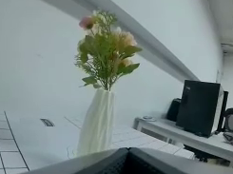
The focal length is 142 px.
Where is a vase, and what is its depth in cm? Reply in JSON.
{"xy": [96, 122], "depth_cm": 28.1}
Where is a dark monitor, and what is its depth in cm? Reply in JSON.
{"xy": [200, 107], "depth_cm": 125.3}
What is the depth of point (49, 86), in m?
0.750
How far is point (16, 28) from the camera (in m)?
0.579
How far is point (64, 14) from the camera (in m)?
0.753
